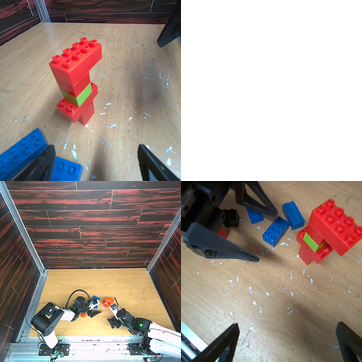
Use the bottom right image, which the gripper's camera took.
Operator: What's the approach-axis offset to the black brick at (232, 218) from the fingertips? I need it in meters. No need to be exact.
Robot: 0.19 m
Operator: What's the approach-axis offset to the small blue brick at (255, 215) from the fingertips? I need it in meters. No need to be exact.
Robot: 0.21 m
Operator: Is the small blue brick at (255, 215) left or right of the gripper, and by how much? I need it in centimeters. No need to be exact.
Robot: left by 7 cm
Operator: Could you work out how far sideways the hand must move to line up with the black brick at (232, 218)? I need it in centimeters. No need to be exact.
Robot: left by 12 cm
